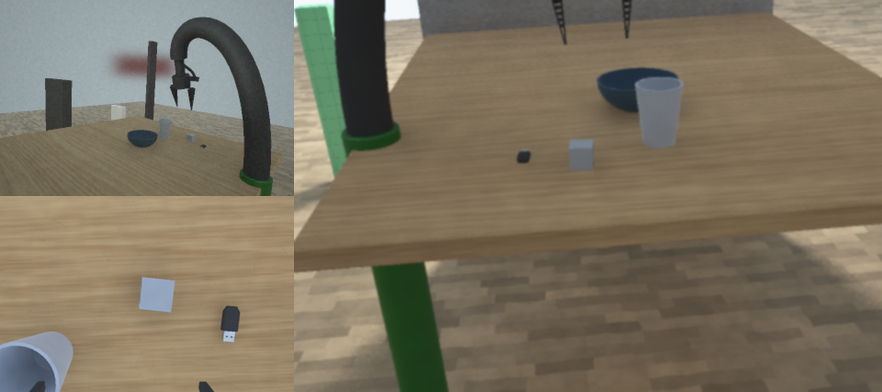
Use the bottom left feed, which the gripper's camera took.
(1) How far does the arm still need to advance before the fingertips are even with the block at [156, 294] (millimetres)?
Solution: 135
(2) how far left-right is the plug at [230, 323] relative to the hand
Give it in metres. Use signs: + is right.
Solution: 0.116
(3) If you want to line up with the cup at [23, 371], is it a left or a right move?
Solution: left
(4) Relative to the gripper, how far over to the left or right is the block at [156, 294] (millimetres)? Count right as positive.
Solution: 33
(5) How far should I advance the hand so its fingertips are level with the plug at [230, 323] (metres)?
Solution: 0.141
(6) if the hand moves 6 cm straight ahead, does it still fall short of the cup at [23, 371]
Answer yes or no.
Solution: yes
